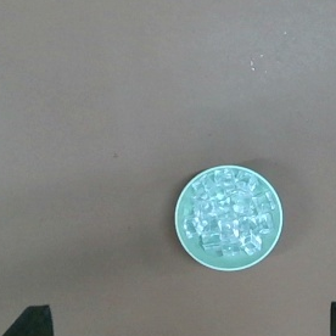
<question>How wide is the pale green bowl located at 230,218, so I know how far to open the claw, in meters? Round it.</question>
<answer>Around 0.14 meters, I'd say.</answer>
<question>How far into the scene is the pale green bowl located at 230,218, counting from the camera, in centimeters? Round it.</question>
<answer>Looks like 61 centimeters.</answer>
